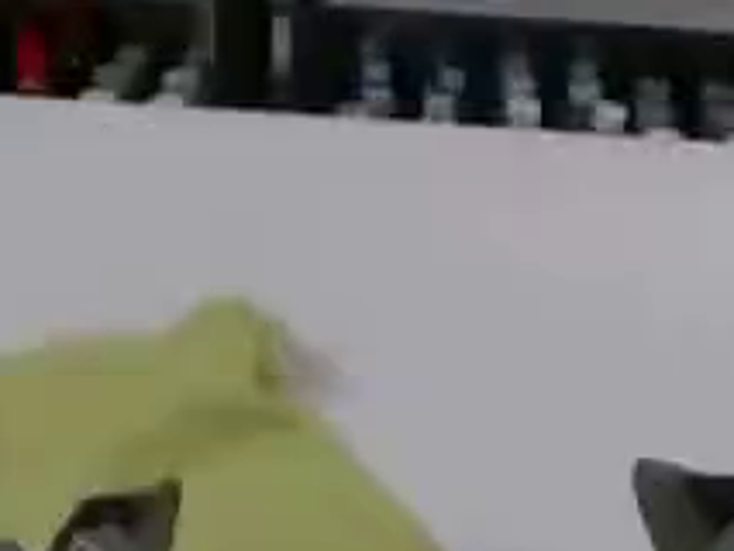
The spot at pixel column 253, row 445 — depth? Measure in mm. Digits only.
354
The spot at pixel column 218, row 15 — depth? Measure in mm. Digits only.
977
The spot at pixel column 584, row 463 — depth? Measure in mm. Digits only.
362
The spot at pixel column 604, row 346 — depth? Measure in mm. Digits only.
418
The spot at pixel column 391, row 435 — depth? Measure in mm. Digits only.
370
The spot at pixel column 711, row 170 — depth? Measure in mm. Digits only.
551
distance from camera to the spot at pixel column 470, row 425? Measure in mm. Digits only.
375
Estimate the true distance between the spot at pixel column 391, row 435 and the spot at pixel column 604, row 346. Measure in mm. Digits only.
97
